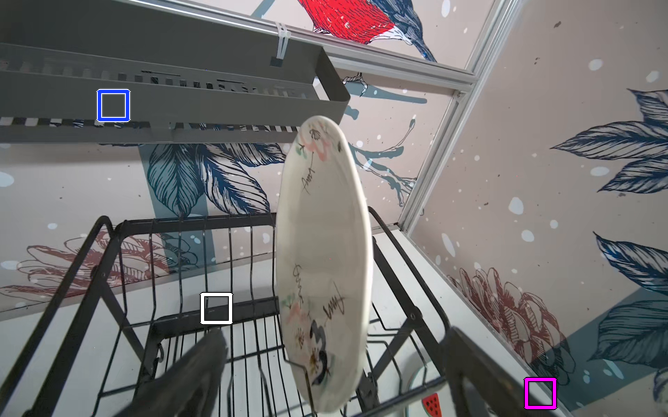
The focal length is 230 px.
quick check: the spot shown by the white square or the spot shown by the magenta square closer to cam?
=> The spot shown by the white square.
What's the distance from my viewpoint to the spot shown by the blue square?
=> Around 18.9 cm.
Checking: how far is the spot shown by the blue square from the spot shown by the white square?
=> Around 29.3 cm.
